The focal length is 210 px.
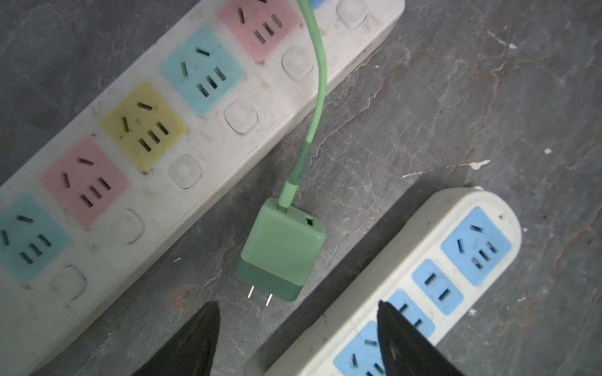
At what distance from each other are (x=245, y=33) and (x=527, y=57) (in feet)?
0.667

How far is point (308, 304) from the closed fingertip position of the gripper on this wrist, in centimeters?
6.3

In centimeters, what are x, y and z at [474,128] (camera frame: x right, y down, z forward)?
(13.0, -4.4, 15.5)

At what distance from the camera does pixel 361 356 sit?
0.407 ft

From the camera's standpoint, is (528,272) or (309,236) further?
(528,272)

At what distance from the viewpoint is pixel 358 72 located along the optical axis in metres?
0.150

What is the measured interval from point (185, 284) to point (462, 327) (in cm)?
20.5

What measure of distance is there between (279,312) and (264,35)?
165 millimetres

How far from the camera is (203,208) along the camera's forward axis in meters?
0.126

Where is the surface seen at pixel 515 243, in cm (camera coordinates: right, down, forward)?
(13.3, 3.0, 12.8)

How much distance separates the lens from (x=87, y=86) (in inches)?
5.54

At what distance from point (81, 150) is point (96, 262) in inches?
2.24

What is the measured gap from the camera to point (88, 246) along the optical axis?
11.4 cm

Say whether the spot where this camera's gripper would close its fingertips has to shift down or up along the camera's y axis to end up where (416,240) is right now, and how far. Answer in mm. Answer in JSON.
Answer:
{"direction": "up", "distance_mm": 23}

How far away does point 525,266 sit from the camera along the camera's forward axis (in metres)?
0.160

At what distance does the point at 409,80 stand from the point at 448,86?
0.098ft

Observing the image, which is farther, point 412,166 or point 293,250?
point 412,166

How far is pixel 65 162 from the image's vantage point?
112mm

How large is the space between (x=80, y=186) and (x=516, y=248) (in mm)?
254

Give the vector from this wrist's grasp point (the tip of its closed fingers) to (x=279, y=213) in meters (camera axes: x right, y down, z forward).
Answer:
(-0.010, -0.039, 0.024)

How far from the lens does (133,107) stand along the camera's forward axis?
0.113 meters

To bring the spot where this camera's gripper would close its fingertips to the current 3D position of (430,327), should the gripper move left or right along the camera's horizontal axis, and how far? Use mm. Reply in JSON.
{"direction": "right", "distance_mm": 80}

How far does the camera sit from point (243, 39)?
116mm

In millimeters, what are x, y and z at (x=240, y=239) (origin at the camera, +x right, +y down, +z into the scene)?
(-41, 32, 148)

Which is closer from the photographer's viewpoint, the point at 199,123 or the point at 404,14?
the point at 199,123
